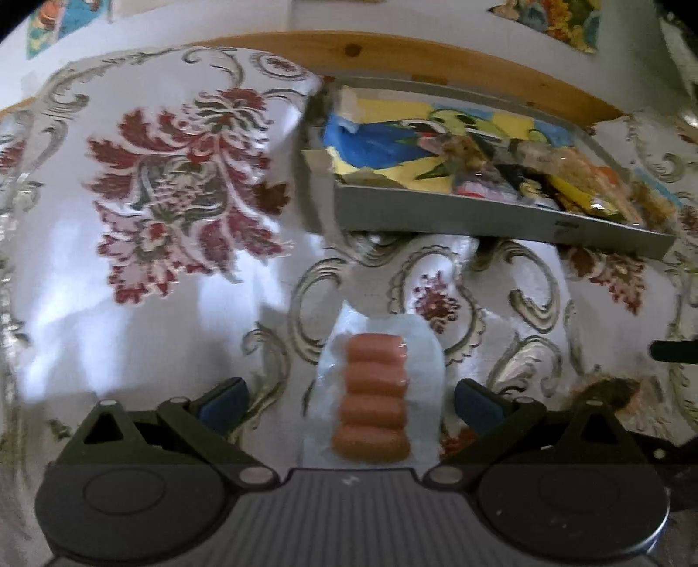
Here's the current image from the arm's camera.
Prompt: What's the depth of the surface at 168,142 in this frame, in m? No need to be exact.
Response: 0.18 meters.

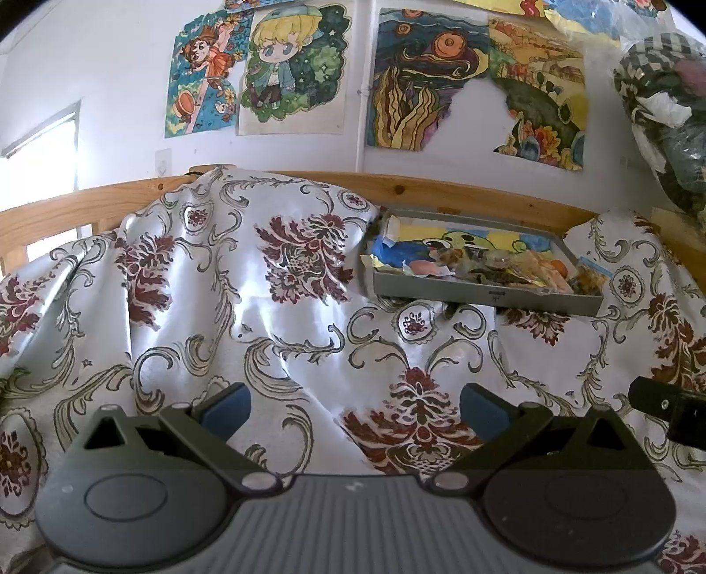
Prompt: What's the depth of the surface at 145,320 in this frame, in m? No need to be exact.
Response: 0.27 meters.

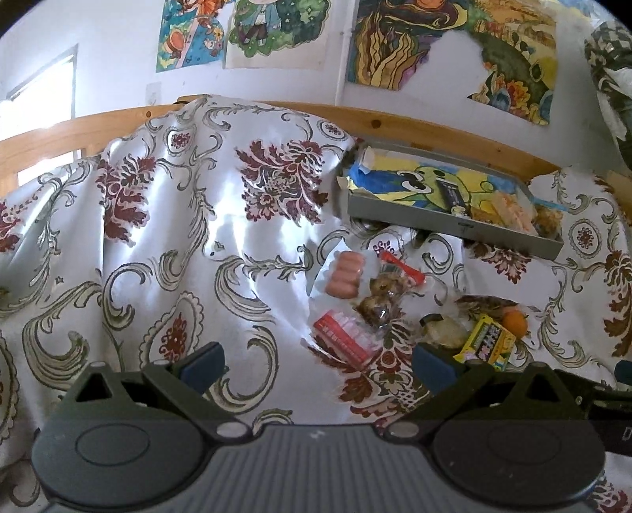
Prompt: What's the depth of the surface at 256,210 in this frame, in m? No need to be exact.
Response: 0.36 meters.

